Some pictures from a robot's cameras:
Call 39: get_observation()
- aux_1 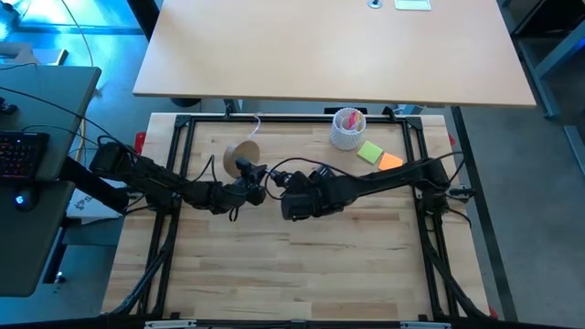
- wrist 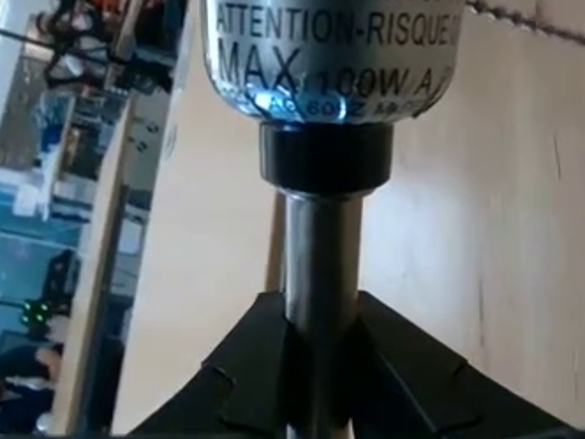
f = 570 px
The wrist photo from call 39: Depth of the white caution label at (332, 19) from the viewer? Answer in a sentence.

The range from the camera to the white caution label at (332, 19) is 7 cm.

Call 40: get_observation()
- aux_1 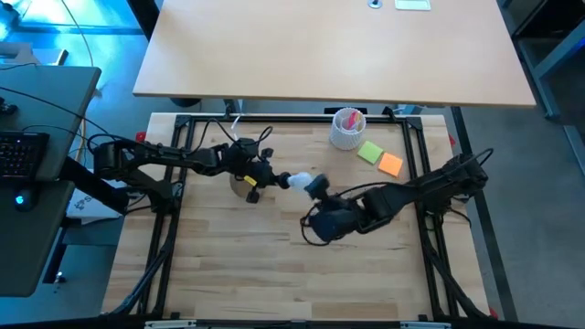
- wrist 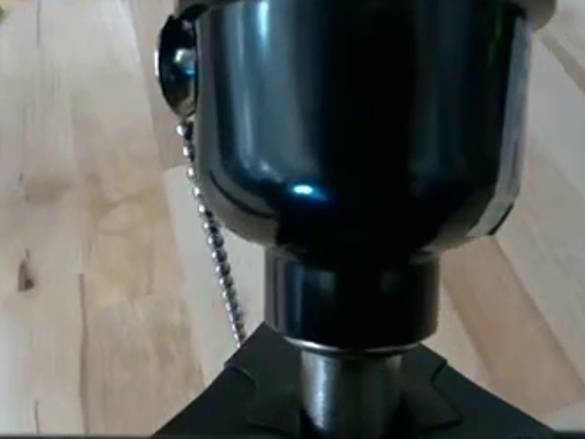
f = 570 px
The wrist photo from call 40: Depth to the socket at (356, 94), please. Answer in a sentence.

Relative to the camera, the socket at (356, 94) sits at a depth of 6 cm.

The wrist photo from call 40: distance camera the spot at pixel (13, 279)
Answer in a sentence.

Looking through the camera, the spot at pixel (13, 279) is about 26 cm away.

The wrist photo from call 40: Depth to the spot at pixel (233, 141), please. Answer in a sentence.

The image puts the spot at pixel (233, 141) at a depth of 6 cm.

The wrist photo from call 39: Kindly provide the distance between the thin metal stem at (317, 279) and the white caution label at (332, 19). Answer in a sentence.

Measured in 3D, the distance from the thin metal stem at (317, 279) to the white caution label at (332, 19) is 4 cm.

